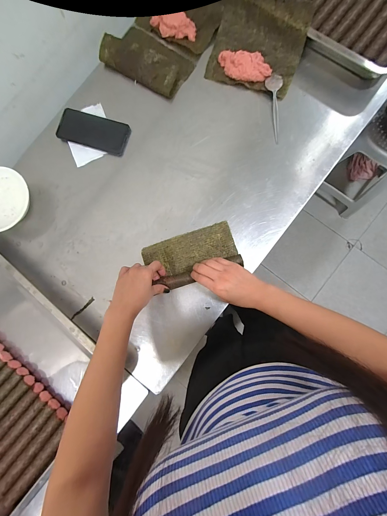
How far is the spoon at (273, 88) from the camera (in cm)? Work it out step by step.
Opposite edges: (276, 74), (276, 144)
True size parallel to the image plane ≈ 15.9 cm
Size in the image = 144 − 74 = 70 px
Focal length ≈ 220 px
Depth = focal length × true size / size in the image = 220 × 15.9 / 70 = 50.0 cm
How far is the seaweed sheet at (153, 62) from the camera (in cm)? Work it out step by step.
Opposite edges: (103, 35), (185, 80)
True size parallel to the image plane ≈ 21.8 cm
Size in the image = √((185 − 103)² + (80 − 35)²) = 94 px
Depth = focal length × true size / size in the image = 220 × 21.8 / 94 = 51.0 cm
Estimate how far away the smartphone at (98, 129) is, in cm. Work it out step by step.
Opposite edges: (59, 121), (128, 142)
True size parallel to the image plane ≈ 16.8 cm
Size in the image = √((128 − 59)² + (142 − 121)²) = 72 px
Depth = focal length × true size / size in the image = 220 × 16.8 / 72 = 51.3 cm
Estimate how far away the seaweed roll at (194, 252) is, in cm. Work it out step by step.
Opposite edges: (144, 264), (232, 234)
True size parallel to the image plane ≈ 19.6 cm
Size in the image = √((232 − 144)² + (264 − 234)²) = 93 px
Depth = focal length × true size / size in the image = 220 × 19.6 / 93 = 46.4 cm
